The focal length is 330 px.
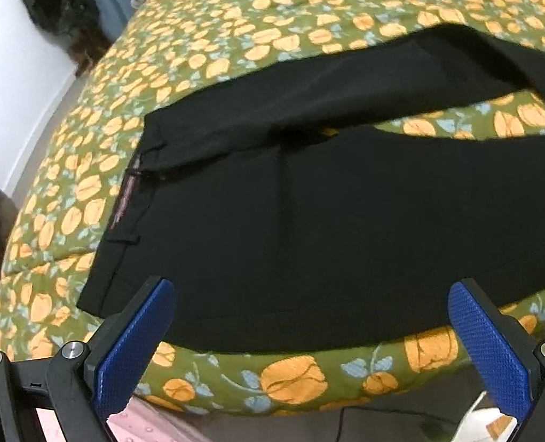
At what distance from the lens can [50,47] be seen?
1.816m

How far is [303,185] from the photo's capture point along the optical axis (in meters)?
0.334

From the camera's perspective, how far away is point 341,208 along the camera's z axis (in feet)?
1.015

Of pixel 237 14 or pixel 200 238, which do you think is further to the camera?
pixel 237 14

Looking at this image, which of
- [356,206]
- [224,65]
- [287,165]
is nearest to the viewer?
[356,206]

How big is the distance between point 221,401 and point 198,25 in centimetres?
78.6

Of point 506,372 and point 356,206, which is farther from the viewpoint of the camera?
point 356,206

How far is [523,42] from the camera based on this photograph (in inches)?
15.19

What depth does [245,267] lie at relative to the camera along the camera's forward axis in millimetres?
304

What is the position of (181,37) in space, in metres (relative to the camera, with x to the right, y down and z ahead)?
(-0.230, -0.430, 0.682)

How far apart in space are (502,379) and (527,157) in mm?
326

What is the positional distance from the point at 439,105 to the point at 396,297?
0.248m

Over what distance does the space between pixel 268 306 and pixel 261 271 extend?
3.4 cm

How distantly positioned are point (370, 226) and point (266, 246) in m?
0.098

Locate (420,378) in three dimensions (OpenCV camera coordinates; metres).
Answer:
(0.121, 0.140, 0.239)

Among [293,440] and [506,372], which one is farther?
[293,440]

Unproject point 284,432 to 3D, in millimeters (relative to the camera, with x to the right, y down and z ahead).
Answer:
(13, 487, 641)

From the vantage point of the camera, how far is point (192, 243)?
13.18 inches

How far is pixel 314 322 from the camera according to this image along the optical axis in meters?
0.266

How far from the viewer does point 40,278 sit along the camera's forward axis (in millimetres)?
405

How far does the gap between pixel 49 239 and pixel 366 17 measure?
66.2cm

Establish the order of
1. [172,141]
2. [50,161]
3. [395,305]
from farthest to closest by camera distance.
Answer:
[50,161]
[172,141]
[395,305]

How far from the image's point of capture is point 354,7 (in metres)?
0.545
